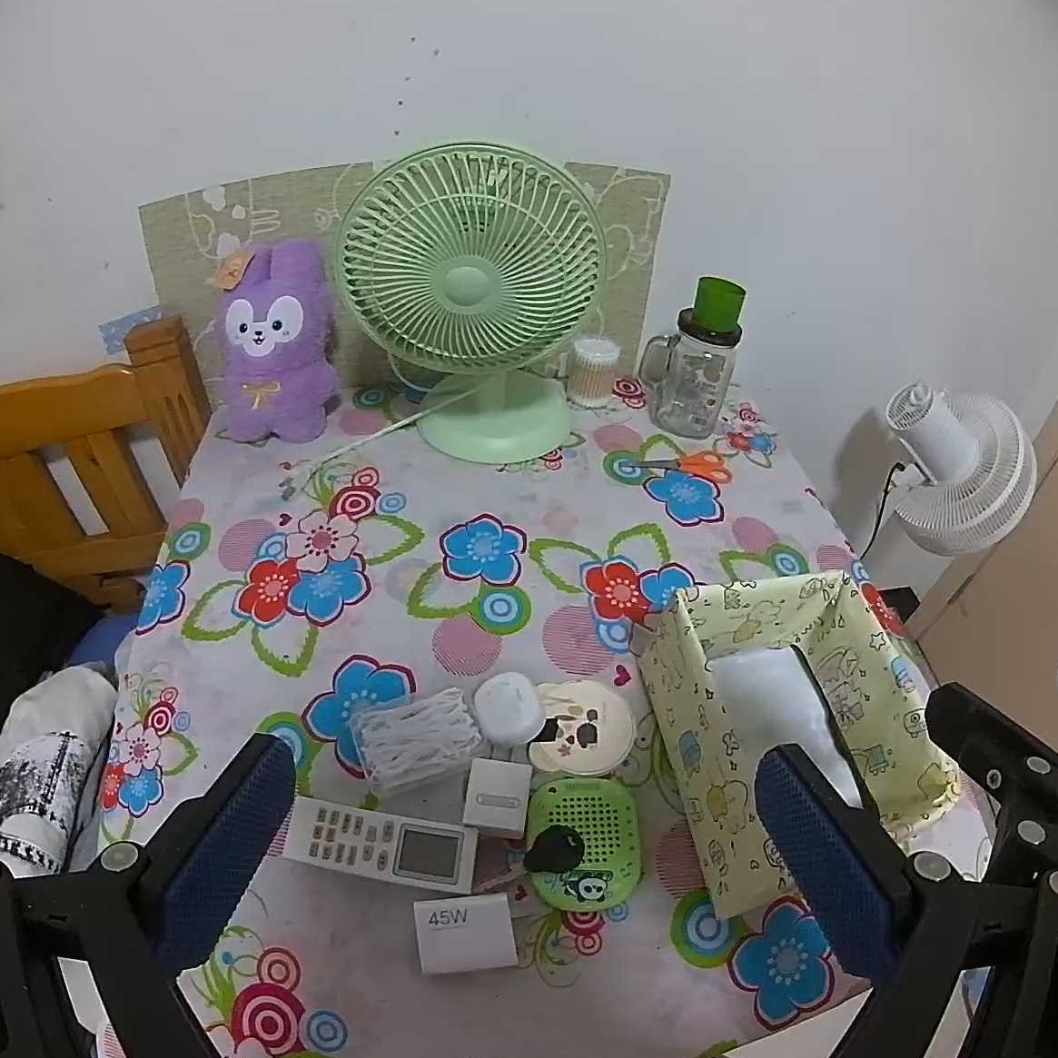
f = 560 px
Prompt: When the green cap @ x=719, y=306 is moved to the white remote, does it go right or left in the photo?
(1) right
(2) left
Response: (2) left

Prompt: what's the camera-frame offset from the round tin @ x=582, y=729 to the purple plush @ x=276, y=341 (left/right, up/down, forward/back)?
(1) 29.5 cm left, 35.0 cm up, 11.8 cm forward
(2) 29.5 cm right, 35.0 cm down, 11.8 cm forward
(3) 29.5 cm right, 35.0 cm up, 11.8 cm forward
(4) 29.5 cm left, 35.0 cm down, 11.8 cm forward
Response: (1) 29.5 cm left, 35.0 cm up, 11.8 cm forward

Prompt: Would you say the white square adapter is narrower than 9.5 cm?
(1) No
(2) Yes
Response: (2) Yes

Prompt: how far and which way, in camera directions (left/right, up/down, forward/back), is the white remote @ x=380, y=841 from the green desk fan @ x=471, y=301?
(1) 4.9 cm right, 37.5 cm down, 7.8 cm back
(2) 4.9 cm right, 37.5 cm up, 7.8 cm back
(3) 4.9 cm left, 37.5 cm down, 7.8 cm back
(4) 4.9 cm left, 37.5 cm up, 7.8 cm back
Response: (3) 4.9 cm left, 37.5 cm down, 7.8 cm back

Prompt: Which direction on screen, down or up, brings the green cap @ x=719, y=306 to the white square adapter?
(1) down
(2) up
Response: (1) down

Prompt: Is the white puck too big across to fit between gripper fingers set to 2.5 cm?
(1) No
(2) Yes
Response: (2) Yes

